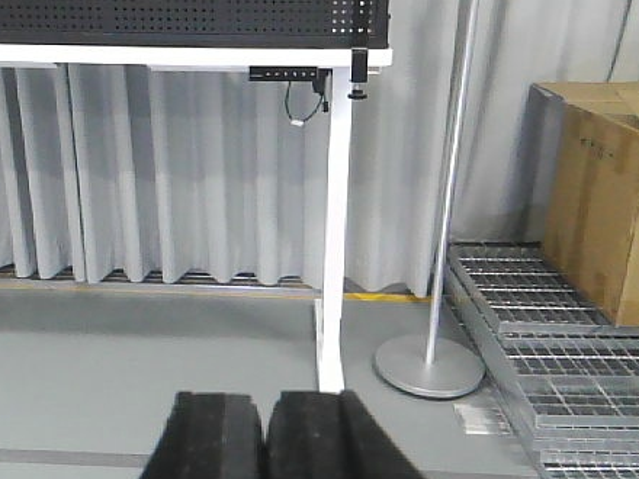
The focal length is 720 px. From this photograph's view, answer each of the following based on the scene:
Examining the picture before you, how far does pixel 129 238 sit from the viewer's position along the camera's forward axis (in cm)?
219.2

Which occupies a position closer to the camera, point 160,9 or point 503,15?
point 160,9

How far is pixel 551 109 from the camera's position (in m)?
2.247

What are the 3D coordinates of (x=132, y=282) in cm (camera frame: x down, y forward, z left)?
(13.6, 224.5, 59.2)

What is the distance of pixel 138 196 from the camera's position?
216.9cm

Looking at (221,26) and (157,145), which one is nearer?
(221,26)

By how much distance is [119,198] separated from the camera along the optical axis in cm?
215.5

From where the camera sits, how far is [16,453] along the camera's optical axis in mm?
1499

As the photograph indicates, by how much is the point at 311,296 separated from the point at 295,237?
194mm

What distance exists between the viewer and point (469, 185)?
234.2 cm

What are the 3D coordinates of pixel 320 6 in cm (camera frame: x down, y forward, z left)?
(-42.1, 131.2, 0.0)

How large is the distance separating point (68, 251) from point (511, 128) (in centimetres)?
143.0

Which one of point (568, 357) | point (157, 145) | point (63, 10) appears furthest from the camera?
point (157, 145)

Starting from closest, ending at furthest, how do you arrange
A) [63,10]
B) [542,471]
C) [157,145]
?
[63,10]
[542,471]
[157,145]

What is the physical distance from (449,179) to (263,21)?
0.596 meters

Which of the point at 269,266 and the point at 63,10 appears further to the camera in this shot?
the point at 269,266

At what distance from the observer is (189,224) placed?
2.236 meters

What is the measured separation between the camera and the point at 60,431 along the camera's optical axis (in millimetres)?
1575

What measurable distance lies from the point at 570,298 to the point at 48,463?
131.6 centimetres

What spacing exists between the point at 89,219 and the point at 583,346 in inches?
55.34

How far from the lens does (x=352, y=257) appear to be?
2299 millimetres

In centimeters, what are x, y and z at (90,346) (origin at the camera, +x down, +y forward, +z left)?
(29.3, 192.7, 62.6)

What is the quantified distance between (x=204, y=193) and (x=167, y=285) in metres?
0.320
